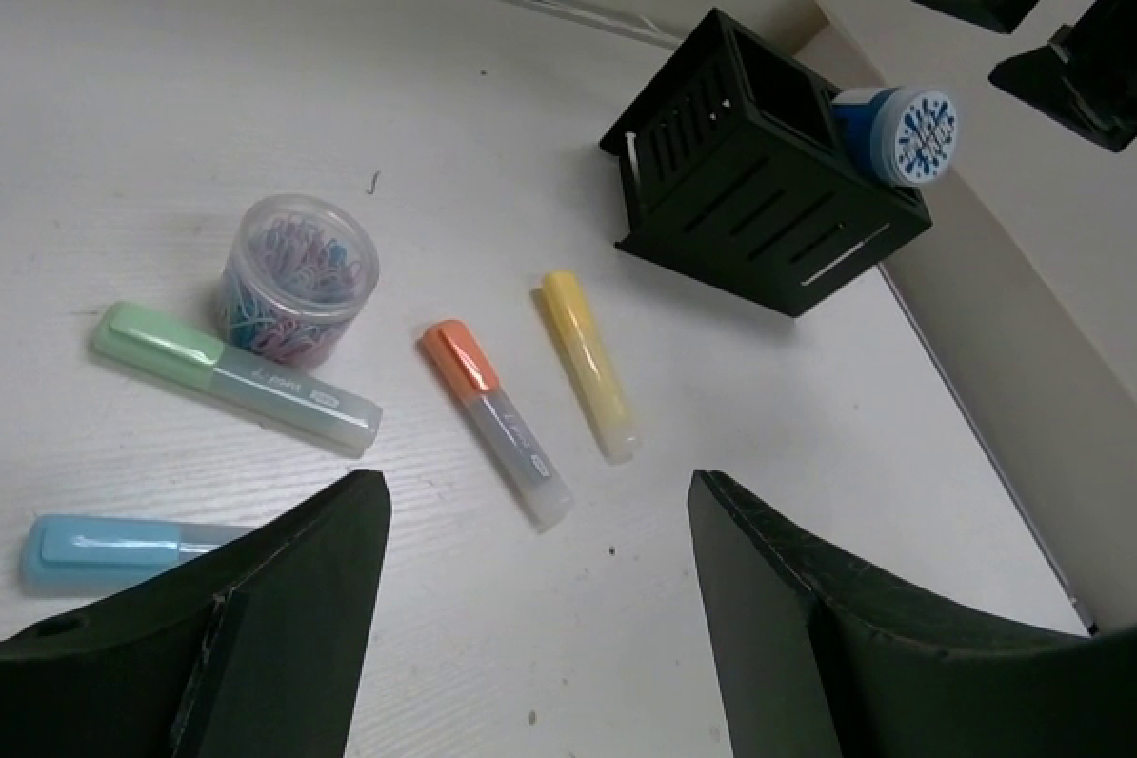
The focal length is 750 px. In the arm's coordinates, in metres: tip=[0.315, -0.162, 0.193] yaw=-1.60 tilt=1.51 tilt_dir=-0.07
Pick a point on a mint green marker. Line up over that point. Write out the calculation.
Mint green marker: at (138, 336)
Going straight down, the gripper lands at: (285, 686)
Offset right in the picture ≈ -0.088 m
Offset up in the picture ≈ 0.117 m
Picture right, in the arm's axes = (cos(yaw), sin(yaw)) = (cos(-1.60), sin(-1.60)) = (-0.029, -1.000)
Picture up, in the arm's axes = (-sin(yaw), cos(yaw)) = (1.000, -0.029)
Move = offset right × picture right + offset up × picture up = -0.088 × (-0.029, -1.000) + 0.117 × (1.000, -0.029) = (0.120, 0.085) m
Goal = tip + move = (0.315, -0.162) + (0.120, 0.085) = (0.435, -0.077) m
Distance to move = √(0.120² + 0.085²) = 0.147 m
Lined up already (within 0.02 m)? 0.147 ≥ 0.02, so no
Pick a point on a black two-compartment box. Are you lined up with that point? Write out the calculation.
Black two-compartment box: at (747, 200)
Going straight down, the gripper lands at: (285, 686)
Offset right in the picture ≈ 0.212 m
Offset up in the picture ≈ 0.317 m
Picture right, in the arm's axes = (cos(yaw), sin(yaw)) = (cos(-1.60), sin(-1.60)) = (-0.029, -1.000)
Picture up, in the arm's axes = (-sin(yaw), cos(yaw)) = (1.000, -0.029)
Move = offset right × picture right + offset up × picture up = 0.212 × (-0.029, -1.000) + 0.317 × (1.000, -0.029) = (0.311, -0.221) m
Goal = tip + move = (0.315, -0.162) + (0.311, -0.221) = (0.626, -0.383) m
Distance to move = √(0.311² + (-0.221)²) = 0.382 m
Lined up (within 0.02 m)? 0.382 ≥ 0.02, so no
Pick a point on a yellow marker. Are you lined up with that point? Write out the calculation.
Yellow marker: at (570, 315)
Going straight down, the gripper lands at: (285, 686)
Offset right in the picture ≈ 0.116 m
Offset up in the picture ≈ 0.222 m
Picture right, in the arm's axes = (cos(yaw), sin(yaw)) = (cos(-1.60), sin(-1.60)) = (-0.029, -1.000)
Picture up, in the arm's axes = (-sin(yaw), cos(yaw)) = (1.000, -0.029)
Move = offset right × picture right + offset up × picture up = 0.116 × (-0.029, -1.000) + 0.222 × (1.000, -0.029) = (0.219, -0.122) m
Goal = tip + move = (0.315, -0.162) + (0.219, -0.122) = (0.534, -0.284) m
Distance to move = √(0.219² + (-0.122)²) = 0.251 m
Lined up (within 0.02 m)? 0.251 ≥ 0.02, so no
